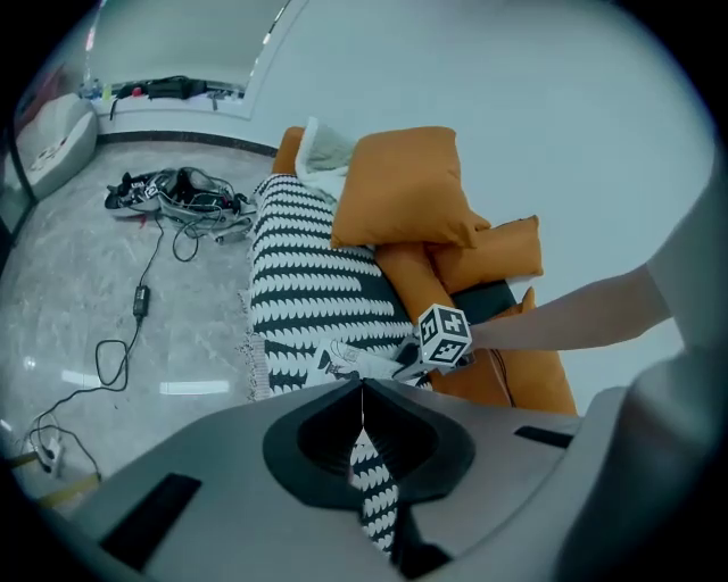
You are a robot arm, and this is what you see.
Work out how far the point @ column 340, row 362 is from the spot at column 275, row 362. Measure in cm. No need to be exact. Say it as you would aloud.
thirteen centimetres

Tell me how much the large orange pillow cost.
I can't tell the pillow's price from a photo.

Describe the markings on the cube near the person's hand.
It has black-and-white square marker patterns on its faces.

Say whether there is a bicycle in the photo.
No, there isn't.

